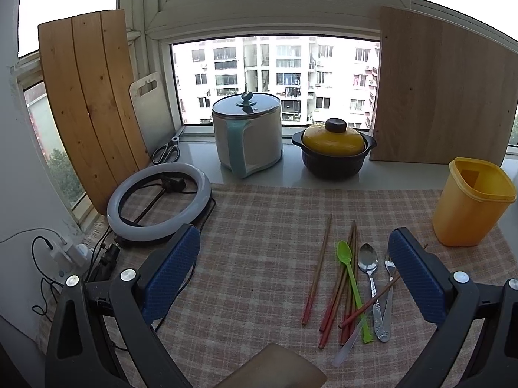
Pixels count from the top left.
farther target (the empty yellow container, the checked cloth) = the checked cloth
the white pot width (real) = 16.0 cm
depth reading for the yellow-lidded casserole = 47.9 cm
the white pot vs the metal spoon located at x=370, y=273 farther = the white pot
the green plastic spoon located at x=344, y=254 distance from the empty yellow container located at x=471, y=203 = 22.4 cm
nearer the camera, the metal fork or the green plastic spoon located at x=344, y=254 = the metal fork
